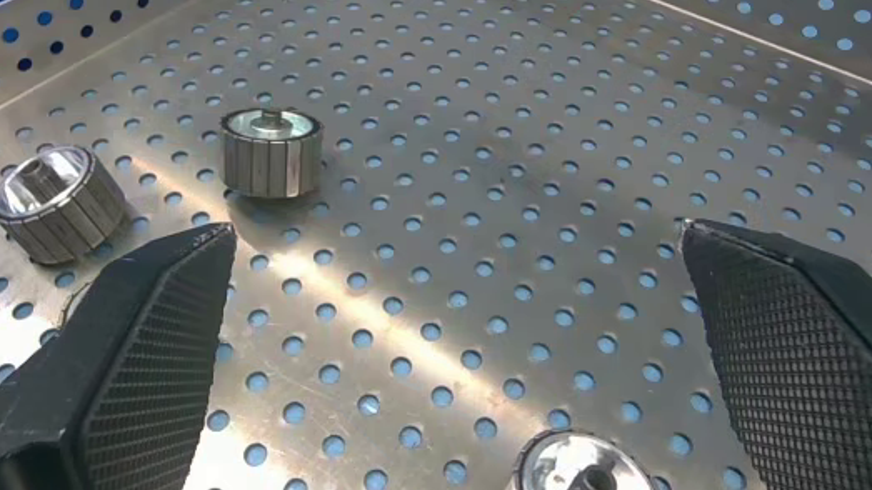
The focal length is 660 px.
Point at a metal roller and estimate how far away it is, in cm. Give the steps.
Position in the image: (57, 204)
Endpoints: (16, 239), (104, 168)
Apparent size = √((104 − 16)² + (239 − 168)²) = 113 px
Actual size ≈ 3.7 cm
Distance = focal length × actual size ÷ apparent size = 660 × 3.7 ÷ 113 = 21.6 cm
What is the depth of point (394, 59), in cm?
32.6
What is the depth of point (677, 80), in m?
0.320
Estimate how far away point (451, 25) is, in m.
0.347
